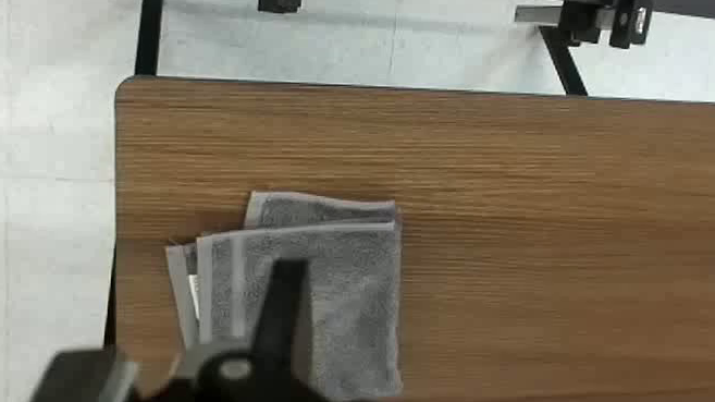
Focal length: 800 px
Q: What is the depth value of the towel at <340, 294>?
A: 0.655 metres
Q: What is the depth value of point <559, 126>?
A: 0.677 metres
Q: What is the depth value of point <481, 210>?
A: 0.686 metres
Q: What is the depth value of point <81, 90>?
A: 1.282 metres
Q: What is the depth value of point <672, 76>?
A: 1.418 metres
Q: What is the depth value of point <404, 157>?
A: 0.665 metres
